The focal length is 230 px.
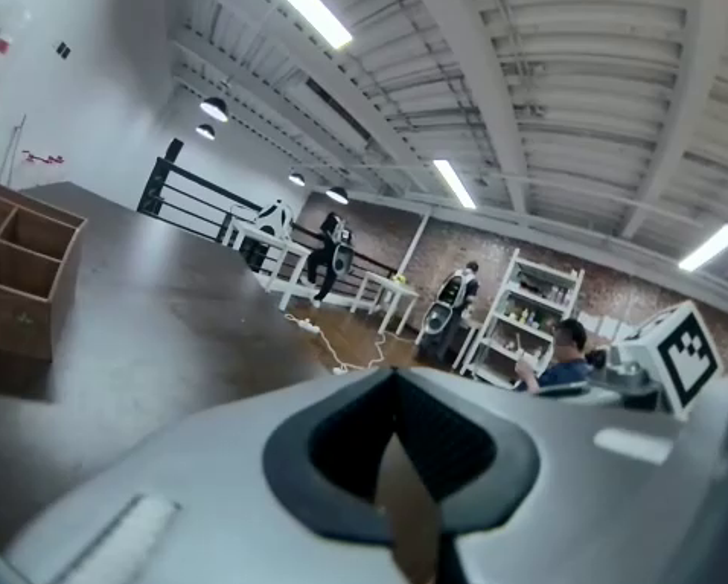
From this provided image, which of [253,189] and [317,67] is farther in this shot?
[253,189]

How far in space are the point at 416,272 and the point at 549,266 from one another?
237.9 centimetres

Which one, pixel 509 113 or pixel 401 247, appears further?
pixel 401 247

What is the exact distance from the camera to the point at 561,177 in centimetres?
204.8

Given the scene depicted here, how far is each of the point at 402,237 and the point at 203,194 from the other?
454.9 cm

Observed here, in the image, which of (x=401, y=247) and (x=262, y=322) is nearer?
(x=262, y=322)

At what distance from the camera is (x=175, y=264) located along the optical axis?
529mm

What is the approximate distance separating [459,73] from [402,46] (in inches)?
23.92

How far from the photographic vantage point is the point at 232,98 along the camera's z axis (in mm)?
3547

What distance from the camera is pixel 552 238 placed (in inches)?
115.03

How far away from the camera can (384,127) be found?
2.800 meters

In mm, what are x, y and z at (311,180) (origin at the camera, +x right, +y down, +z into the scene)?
(-1321, -2662, 5115)

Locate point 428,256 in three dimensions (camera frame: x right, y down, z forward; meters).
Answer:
(1.261, -0.673, 4.311)

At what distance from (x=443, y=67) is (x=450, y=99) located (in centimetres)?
43.6

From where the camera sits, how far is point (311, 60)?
1794 mm

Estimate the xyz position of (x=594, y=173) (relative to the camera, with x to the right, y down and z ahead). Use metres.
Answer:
(2.583, -1.252, 1.612)

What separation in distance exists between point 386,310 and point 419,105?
3469 mm

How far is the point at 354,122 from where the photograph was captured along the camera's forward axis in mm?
2868

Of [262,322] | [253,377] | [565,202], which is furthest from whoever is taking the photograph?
[565,202]

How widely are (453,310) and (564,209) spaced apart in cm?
238.2

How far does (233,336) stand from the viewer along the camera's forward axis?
40.6cm

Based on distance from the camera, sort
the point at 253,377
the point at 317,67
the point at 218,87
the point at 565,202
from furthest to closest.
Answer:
the point at 218,87 > the point at 565,202 > the point at 317,67 > the point at 253,377

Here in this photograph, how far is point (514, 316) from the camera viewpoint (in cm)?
284.0
